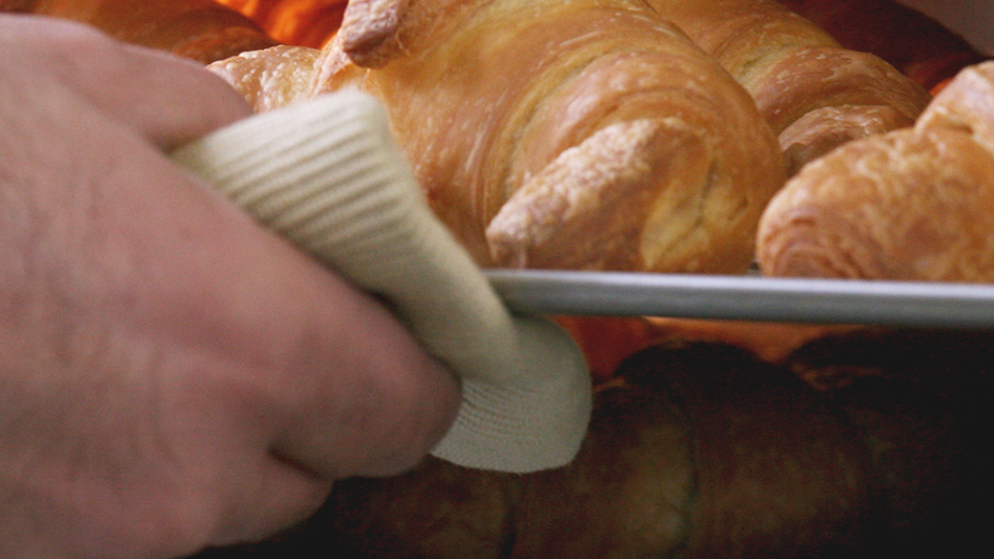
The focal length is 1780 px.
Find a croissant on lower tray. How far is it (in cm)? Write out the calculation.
Position in the image: (541, 102)
Edges: (349, 1), (758, 213)
Size in pixels = sqrt((758 - 349)^2 + (213 - 1)^2) = 461 px
Real size ≈ 12.0 cm
Distance = focal length * real size / size in pixels = 1780 * 12.0 / 461 = 46.3 cm
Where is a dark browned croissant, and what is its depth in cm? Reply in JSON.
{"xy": [756, 37], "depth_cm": 52.7}
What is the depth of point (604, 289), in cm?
39.8
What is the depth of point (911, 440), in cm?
57.3
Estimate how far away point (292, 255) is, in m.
0.390
